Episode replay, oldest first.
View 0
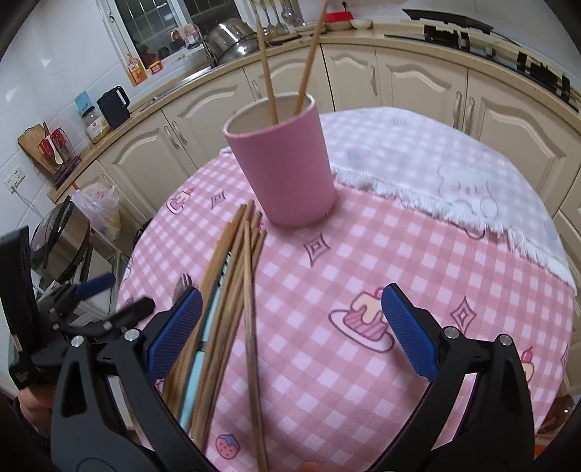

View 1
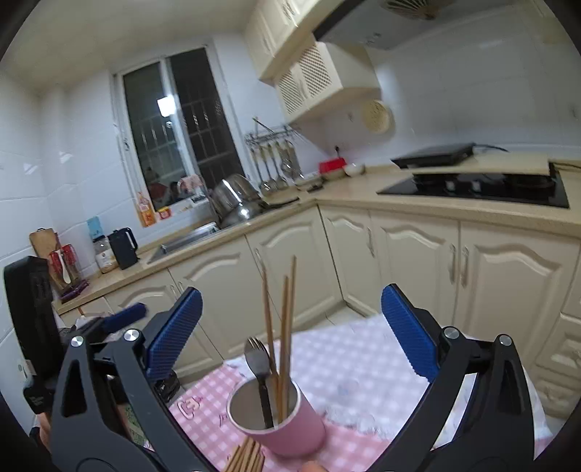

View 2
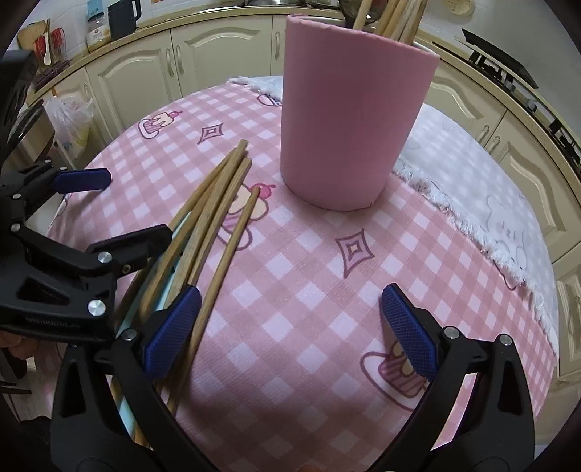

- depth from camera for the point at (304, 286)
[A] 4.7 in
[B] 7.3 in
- [A] 4.7 in
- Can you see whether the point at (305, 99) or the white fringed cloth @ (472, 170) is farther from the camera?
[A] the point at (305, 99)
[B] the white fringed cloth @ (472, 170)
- [B] the white fringed cloth @ (472, 170)
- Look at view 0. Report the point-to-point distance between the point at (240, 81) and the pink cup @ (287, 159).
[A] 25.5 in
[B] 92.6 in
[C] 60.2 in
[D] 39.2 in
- [D] 39.2 in
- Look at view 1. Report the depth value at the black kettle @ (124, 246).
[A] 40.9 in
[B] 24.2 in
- [A] 40.9 in
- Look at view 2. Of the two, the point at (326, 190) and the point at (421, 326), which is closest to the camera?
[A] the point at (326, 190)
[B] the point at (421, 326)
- [B] the point at (421, 326)
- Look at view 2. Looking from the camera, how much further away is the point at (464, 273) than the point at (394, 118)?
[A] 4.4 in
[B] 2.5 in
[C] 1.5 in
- [C] 1.5 in
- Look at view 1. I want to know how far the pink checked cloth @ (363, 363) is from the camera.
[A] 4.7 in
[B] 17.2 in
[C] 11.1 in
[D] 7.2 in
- [C] 11.1 in
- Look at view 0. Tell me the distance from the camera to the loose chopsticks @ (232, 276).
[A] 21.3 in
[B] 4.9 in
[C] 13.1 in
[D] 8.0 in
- [D] 8.0 in
